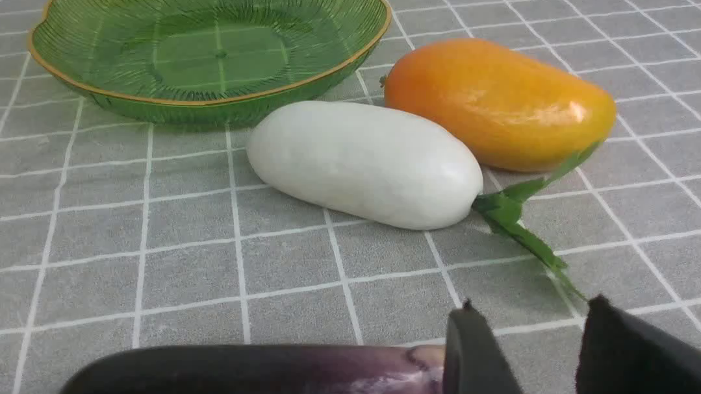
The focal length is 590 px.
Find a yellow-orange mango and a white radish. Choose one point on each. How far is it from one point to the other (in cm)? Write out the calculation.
Yellow-orange mango: pixel (499, 105), depth: about 30.0 cm
White radish: pixel (368, 164), depth: about 27.5 cm
Difference in the image plane: about 7.6 cm
Depth difference = 30.0 - 27.5 = 2.5 cm
Total distance = sqrt(difference in the image plane^2 + depth difference^2) = sqrt(7.6^2 + 2.5^2) = 8.0 cm
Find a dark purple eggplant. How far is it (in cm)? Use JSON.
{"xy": [265, 387], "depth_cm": 18.6}
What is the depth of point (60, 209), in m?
0.321
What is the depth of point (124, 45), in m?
0.448
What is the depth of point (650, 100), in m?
0.372
